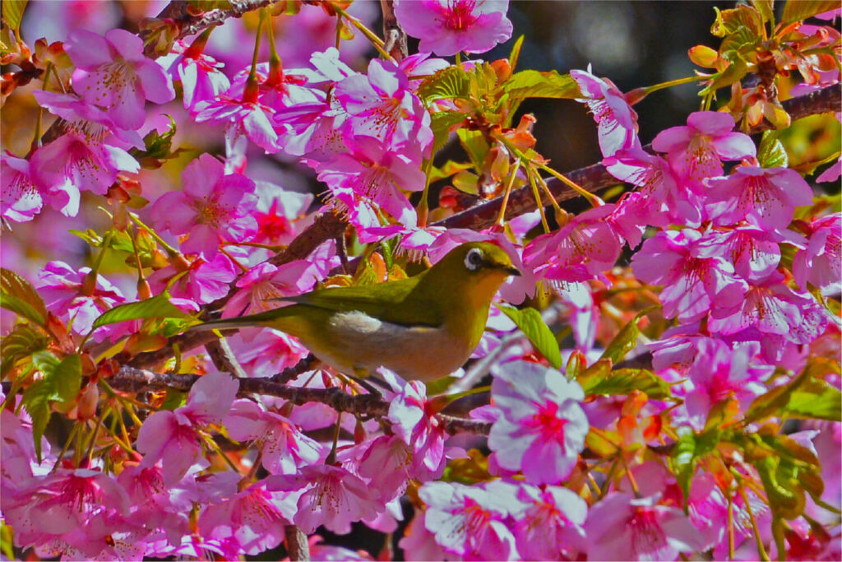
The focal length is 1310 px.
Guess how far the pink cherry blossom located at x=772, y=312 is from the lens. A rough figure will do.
43 cm
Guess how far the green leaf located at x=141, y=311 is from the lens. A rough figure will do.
38 cm
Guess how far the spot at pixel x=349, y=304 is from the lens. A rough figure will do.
43 cm
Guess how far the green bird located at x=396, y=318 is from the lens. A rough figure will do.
43 cm
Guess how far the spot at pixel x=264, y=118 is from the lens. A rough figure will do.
45 cm
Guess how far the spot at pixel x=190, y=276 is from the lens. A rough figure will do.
47 cm
